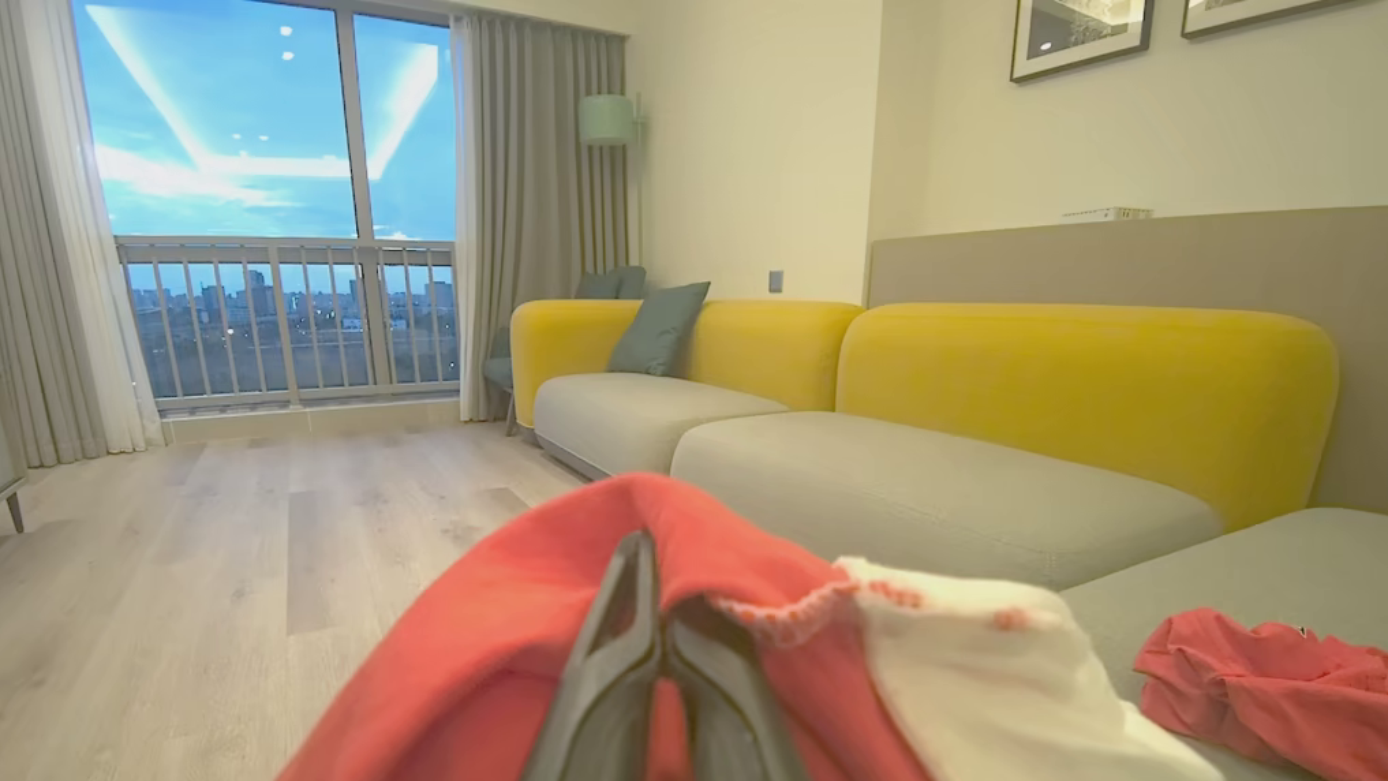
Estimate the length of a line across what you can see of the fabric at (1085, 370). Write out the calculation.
Actual span: about 113.9 cm
Opposite edges: (879, 307), (1324, 443)
Apparent span = sqrt((1324 - 879)^2 + (443 - 307)^2) = 465 px
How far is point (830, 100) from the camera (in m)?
2.56
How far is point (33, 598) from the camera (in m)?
1.57
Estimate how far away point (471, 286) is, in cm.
372.6
